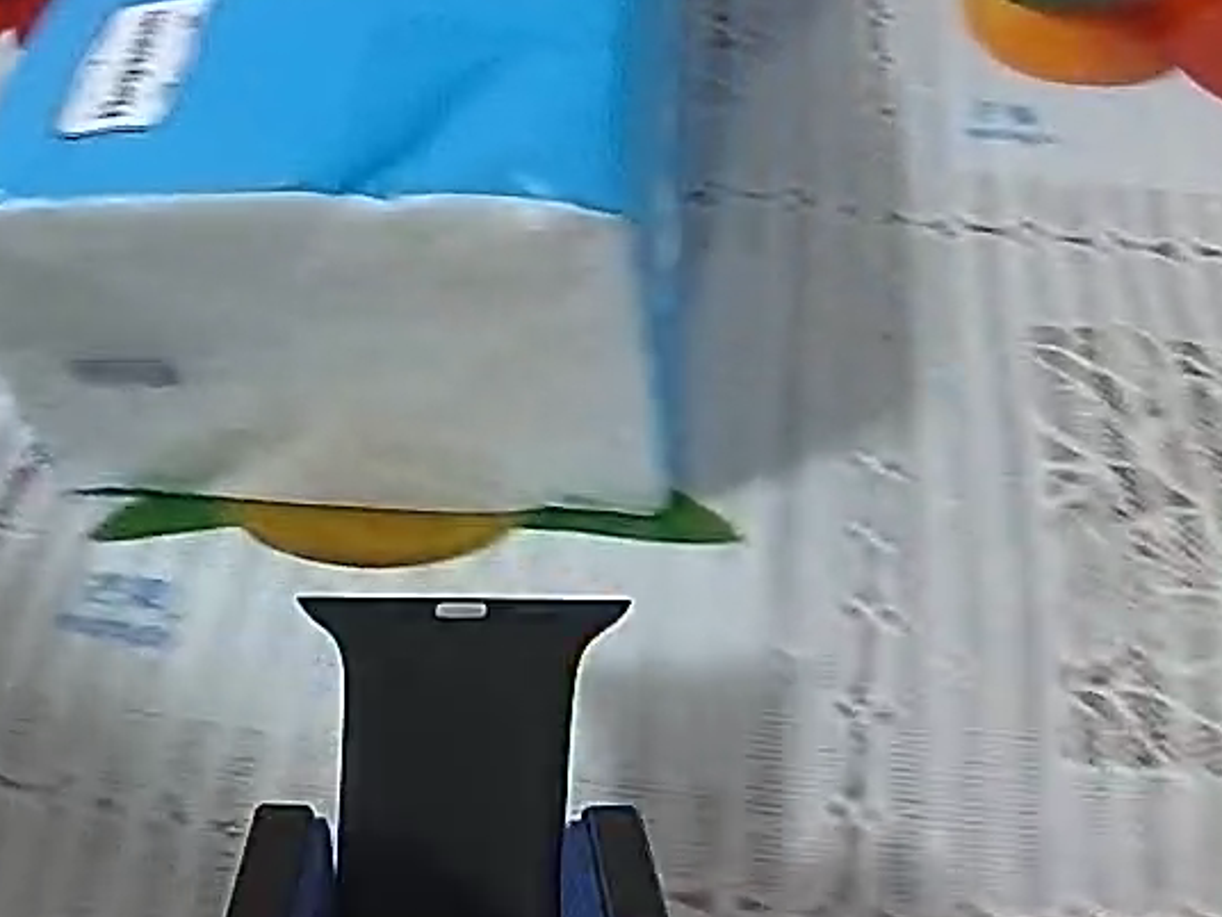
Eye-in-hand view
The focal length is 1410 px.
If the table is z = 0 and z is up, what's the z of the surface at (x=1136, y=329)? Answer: 0.0 cm
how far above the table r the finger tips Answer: 2.7 cm
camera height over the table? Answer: 15.0 cm
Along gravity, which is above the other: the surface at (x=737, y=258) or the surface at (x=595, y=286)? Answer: the surface at (x=595, y=286)
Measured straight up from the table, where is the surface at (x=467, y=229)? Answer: 4.9 cm
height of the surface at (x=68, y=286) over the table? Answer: 4.2 cm
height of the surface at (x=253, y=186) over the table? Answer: 5.5 cm
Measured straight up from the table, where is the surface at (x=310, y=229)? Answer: 5.0 cm
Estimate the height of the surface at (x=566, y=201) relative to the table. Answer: 5.2 cm
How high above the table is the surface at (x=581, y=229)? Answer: 5.0 cm
